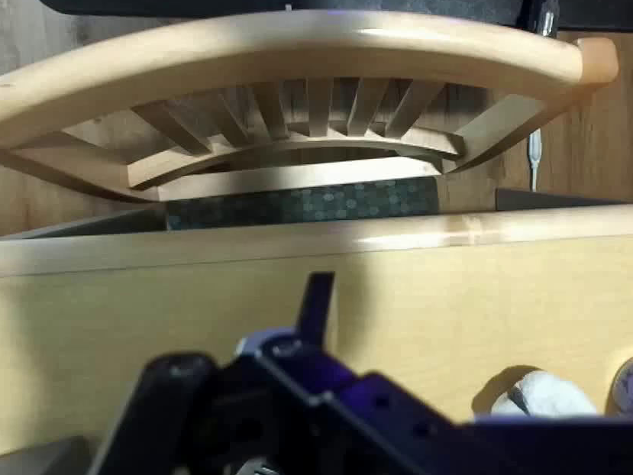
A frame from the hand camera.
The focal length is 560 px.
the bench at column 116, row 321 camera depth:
19 inches
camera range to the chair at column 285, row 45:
14 inches
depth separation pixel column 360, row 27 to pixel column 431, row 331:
6 inches
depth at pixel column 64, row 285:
19 inches
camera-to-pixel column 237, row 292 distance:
19 inches
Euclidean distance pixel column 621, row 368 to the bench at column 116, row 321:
18 inches
